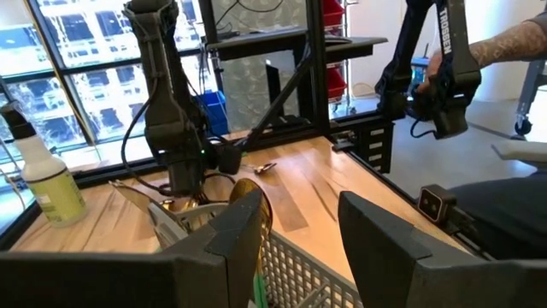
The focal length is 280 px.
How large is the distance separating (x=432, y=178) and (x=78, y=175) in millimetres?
1951

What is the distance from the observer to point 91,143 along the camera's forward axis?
328.3 centimetres

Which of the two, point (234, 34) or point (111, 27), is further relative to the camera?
point (111, 27)

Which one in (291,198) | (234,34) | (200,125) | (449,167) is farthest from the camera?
(449,167)

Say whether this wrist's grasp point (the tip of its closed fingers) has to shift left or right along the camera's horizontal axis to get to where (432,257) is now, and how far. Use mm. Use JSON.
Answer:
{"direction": "right", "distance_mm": 23}

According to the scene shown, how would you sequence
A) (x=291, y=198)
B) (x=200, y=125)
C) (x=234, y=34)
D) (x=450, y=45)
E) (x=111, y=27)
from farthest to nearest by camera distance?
(x=111, y=27), (x=234, y=34), (x=200, y=125), (x=291, y=198), (x=450, y=45)

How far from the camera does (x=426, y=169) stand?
197.0 centimetres

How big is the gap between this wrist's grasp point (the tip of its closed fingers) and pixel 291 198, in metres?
0.480

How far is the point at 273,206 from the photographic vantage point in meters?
0.567

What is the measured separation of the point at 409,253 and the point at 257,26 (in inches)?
56.20

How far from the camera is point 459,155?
209.6cm

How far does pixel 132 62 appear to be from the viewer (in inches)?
119.90

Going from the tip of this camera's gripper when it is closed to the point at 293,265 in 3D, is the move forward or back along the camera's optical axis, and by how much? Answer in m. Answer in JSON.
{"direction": "forward", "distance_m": 0.155}

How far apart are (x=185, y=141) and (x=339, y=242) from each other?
31.3cm

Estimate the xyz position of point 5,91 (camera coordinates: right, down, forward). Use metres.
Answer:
(-2.813, -0.672, 2.855)

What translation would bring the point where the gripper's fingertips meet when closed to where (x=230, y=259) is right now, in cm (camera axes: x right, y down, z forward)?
(-2.0, 0.3, -4.9)

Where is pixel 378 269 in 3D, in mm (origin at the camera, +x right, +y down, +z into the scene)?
(27, 30, 73)

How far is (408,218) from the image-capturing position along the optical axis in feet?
1.577

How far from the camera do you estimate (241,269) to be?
0.068 meters

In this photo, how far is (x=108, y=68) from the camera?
3.015 meters

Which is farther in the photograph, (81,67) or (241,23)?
(81,67)

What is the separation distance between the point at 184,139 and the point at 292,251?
30.8cm

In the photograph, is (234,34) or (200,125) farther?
(234,34)

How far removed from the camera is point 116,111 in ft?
10.545

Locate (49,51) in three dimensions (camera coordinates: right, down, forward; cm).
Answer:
(-232.2, -107.7, 281.3)

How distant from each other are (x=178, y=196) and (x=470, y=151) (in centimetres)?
234.0

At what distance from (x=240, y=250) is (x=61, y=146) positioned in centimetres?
403.4
